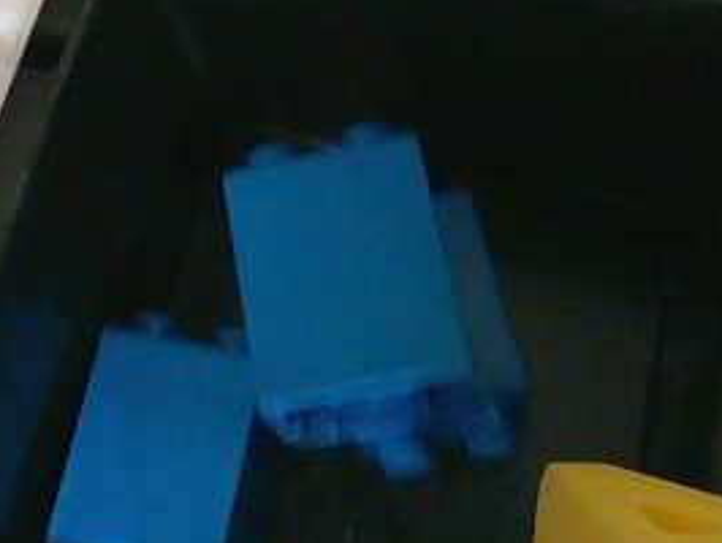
From this vantage point, how far off is pixel (145,44)? In inches, please. Round it.
7 in or so.
Please compare pixel (213,69) and the blue brick at (343,272) and say which is nearer to the camera.
I'd say the blue brick at (343,272).
Calculate the distance from pixel (595,286) to the blue brick at (343,272). In inches, please. Round it.
Around 3 in, point to point.
